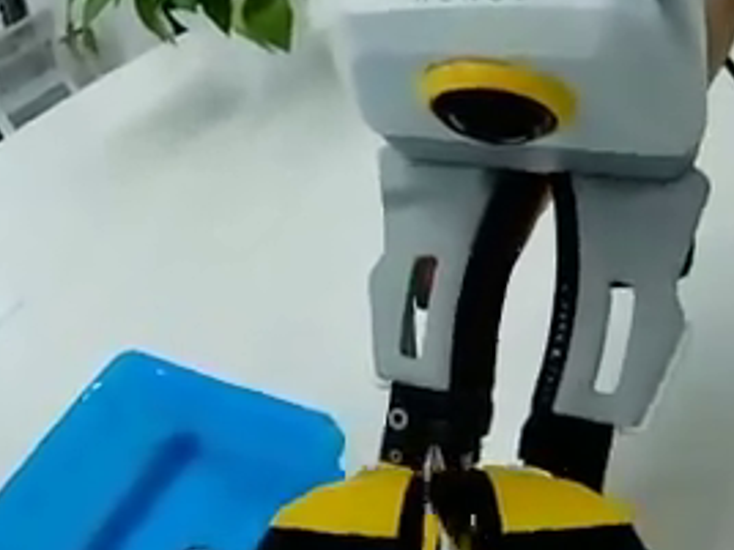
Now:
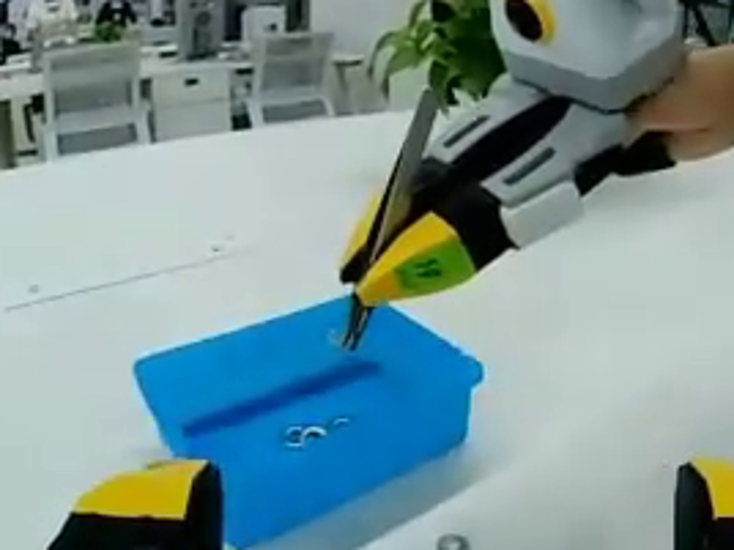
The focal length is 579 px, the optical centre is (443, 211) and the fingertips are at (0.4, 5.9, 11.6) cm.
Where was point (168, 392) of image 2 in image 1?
out of view
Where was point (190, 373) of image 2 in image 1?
out of view
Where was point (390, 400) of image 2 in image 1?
[234, 494]
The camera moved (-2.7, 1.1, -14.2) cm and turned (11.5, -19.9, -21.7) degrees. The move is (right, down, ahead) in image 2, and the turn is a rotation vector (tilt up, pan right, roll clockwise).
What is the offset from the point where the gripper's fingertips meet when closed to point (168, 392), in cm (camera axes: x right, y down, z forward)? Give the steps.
In image 1: out of view, so can't triangulate
Depth by eye ≈ 30.2 cm
Right of the camera ≈ -16.3 cm
Down from the camera ≈ 10.7 cm
Offset = (right, down, depth) - fingertips = (-16.3, 10.7, 30.2) - (0.4, 5.9, 11.6) = (-16.7, 4.8, 18.6) cm
Between the fingers? no
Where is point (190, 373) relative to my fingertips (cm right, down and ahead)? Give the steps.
In image 1: out of view, so can't triangulate
Depth by eye ≈ 31.2 cm
Right of the camera ≈ -15.1 cm
Down from the camera ≈ 9.7 cm
Offset = (right, down, depth) - fingertips = (-15.1, 9.7, 31.2) - (0.4, 5.9, 11.6) = (-15.5, 3.8, 19.6) cm
Between the fingers? no
